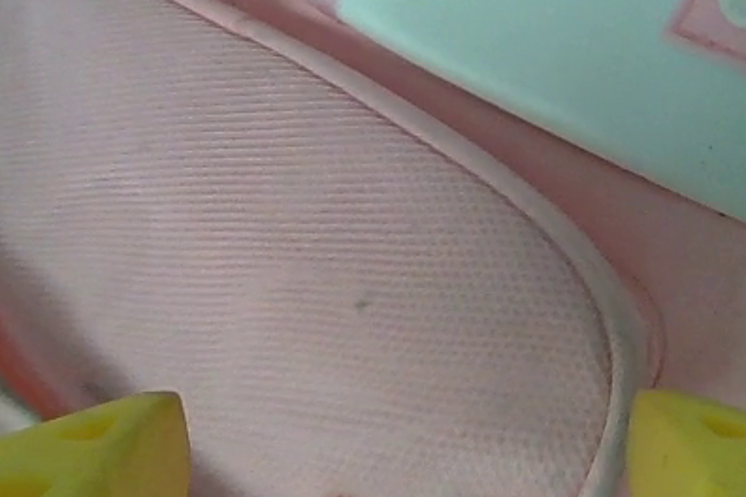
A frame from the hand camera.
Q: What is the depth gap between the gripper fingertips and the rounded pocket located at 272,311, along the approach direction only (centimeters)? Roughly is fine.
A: 6 cm
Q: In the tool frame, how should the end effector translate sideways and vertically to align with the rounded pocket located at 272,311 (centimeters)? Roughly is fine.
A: Left: 3 cm / down: 3 cm
